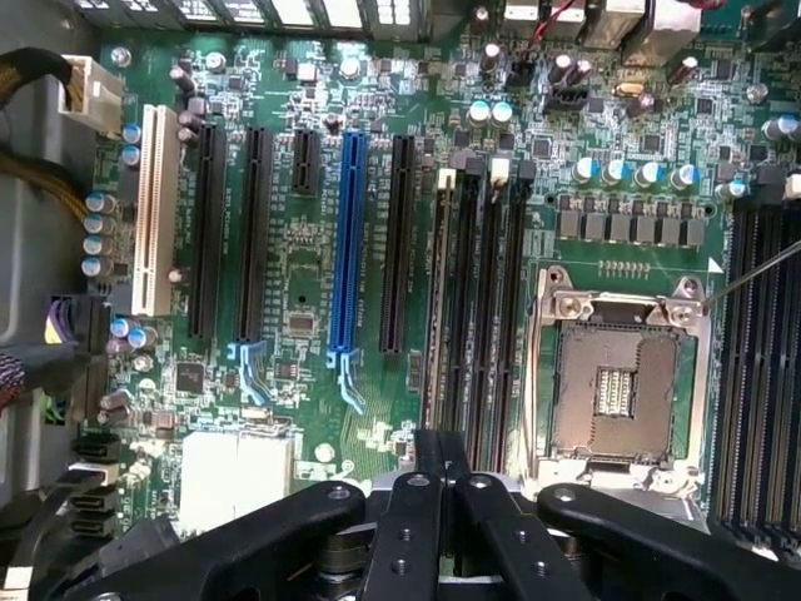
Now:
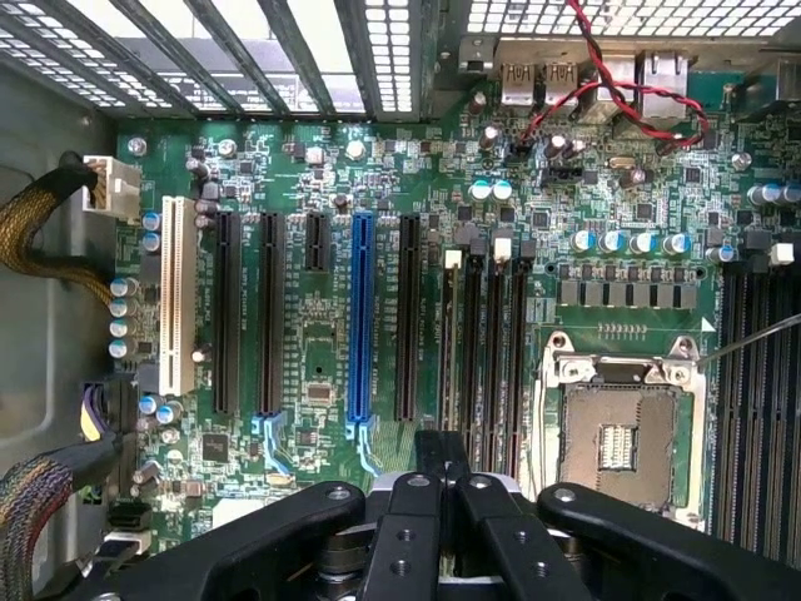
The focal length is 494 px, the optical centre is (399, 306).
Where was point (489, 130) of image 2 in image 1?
[491, 48]
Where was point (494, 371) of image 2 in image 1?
[487, 305]
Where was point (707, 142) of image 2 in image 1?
[721, 71]
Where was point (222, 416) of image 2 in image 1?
[197, 341]
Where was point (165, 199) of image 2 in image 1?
[147, 108]
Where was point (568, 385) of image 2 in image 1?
[565, 322]
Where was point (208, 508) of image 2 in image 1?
[179, 442]
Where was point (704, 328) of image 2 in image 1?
[710, 269]
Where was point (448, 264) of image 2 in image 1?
[442, 184]
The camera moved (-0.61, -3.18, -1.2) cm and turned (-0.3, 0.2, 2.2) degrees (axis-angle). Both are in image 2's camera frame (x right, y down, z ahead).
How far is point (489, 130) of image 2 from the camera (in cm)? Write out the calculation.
Match in image 1: (491, 48)
Lens distortion: small
Corrected for the turn = (491, 48) rotated by (0.3, -0.2, -2.2) degrees = (479, 42)
Parallax in y = 42 - 130 = -88 px
Pixels from centre = 42 - 306 = -264 px
Depth = (focal length * move down - pixels from centre * move ahead) / parallax = (494 * (-3.18) - (-264) * (-1.2)) / (-88) = (-1570.92 - 316.8) / (-88) = -1887.72 / (-88) = 21.5 cm
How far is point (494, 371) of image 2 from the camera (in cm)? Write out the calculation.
Match in image 1: (487, 305)
Lens distortion: small
Corrected for the turn = (487, 305) rotated by (0.3, -0.2, -2.2) degrees = (485, 299)
Parallax in y = 299 - 371 = -72 px
Pixels from centre = 299 - 306 = -7 px
Depth = (focal length * move down - pixels from centre * move ahead) / parallax = (494 * (-3.18) - (-7) * (-1.2)) / (-72) = (-1570.92 - 8.4) / (-72) = -1579.32 / (-72) = 21.9 cm
